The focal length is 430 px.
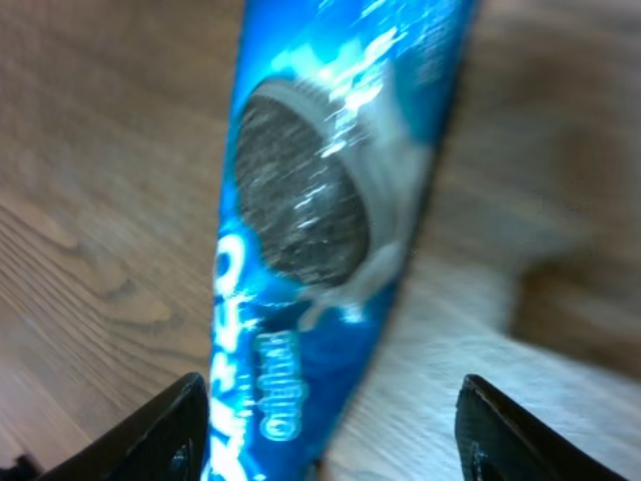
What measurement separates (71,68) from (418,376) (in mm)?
184

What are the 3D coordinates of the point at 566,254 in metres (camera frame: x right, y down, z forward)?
(0.057, 0.003, 0.098)

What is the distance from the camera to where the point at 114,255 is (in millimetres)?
196

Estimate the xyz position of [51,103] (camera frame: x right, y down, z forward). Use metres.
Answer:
(-0.122, -0.062, 0.197)

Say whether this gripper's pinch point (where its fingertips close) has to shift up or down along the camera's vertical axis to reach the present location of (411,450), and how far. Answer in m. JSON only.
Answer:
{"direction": "down", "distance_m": 0.030}

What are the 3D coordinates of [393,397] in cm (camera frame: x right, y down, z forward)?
(2.2, 4.8, 13.2)

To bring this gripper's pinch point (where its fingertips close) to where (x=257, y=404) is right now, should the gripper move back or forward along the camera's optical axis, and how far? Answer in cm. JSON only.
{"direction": "forward", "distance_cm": 1.9}

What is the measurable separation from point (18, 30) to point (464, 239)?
219 mm

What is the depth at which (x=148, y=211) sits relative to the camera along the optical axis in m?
0.18

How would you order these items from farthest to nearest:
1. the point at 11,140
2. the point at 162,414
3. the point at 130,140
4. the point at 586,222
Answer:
1. the point at 11,140
2. the point at 130,140
3. the point at 586,222
4. the point at 162,414

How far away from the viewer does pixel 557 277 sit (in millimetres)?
100

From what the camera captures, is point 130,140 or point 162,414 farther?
point 130,140

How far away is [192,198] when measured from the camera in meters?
0.16

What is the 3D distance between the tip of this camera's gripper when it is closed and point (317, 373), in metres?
0.02

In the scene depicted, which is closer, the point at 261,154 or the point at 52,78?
the point at 261,154

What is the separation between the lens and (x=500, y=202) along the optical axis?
0.338ft

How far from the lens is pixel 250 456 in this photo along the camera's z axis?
0.12 meters

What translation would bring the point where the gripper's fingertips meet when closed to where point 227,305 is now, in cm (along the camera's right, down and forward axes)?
(-2.6, -1.7, 2.0)

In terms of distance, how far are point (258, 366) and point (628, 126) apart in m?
0.10

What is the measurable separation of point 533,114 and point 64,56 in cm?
18.6

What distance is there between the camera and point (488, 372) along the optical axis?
0.373 feet

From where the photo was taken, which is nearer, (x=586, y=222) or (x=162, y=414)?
(x=162, y=414)

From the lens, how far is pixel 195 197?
0.16 m

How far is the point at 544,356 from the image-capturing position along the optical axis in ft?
0.34

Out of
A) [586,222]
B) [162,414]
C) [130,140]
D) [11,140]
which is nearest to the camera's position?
[162,414]

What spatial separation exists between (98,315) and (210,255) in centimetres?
9.3
